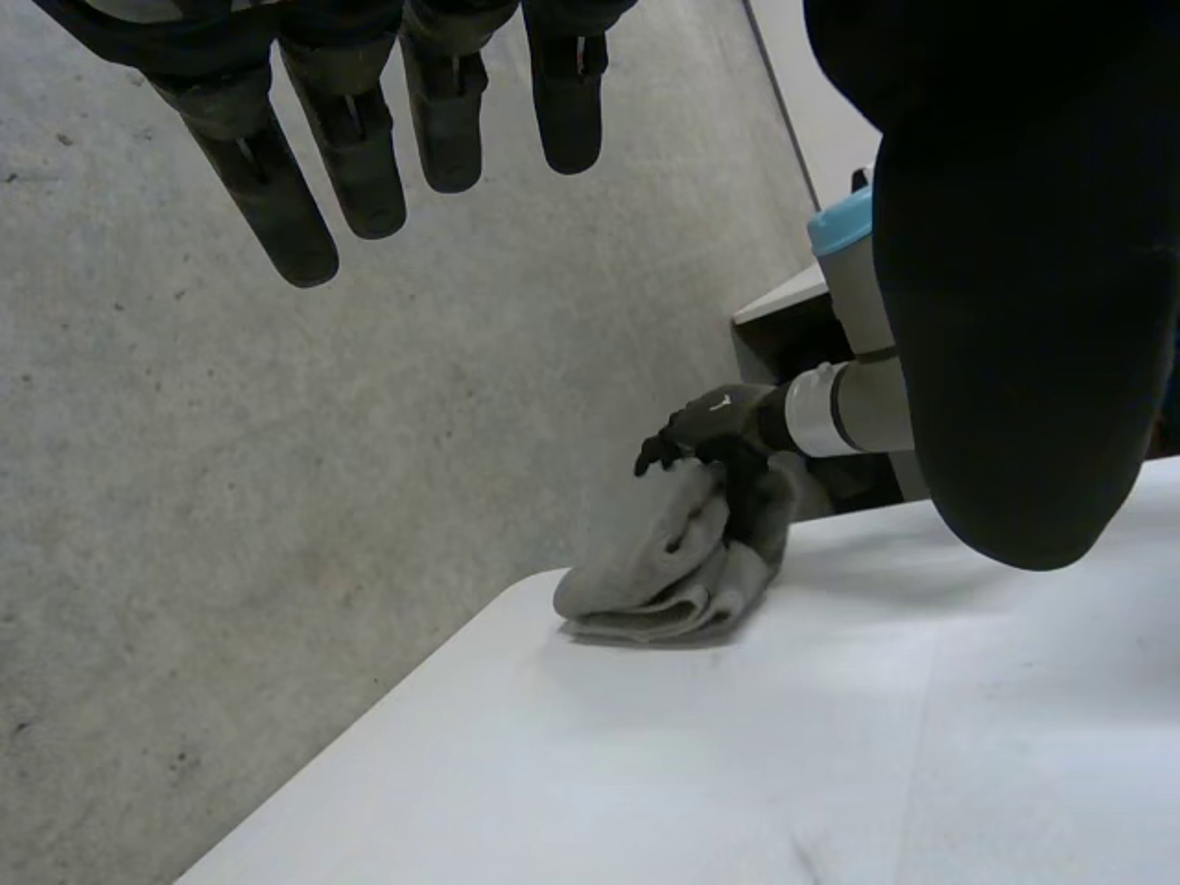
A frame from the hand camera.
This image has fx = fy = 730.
camera-to-towel distance: 22.4 inches
est. length of the towel: 8.3 inches
the towel width across: 3.9 inches
